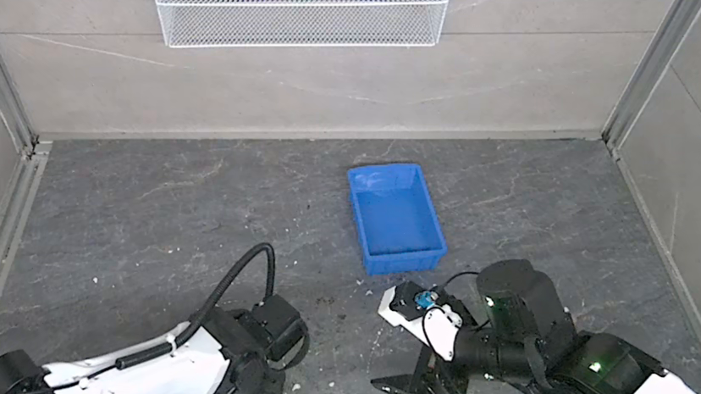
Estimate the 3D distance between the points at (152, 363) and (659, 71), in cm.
104.4
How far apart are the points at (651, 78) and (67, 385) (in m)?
1.112
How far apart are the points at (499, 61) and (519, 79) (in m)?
0.067
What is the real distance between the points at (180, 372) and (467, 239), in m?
0.668
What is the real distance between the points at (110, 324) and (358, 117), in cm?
61.3
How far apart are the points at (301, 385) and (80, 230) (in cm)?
48.3
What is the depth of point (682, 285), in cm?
108.6
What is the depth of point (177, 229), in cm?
109.3
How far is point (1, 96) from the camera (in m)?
1.157
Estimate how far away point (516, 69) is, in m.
1.152
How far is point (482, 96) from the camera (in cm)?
120.2
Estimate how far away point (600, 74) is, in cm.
116.8
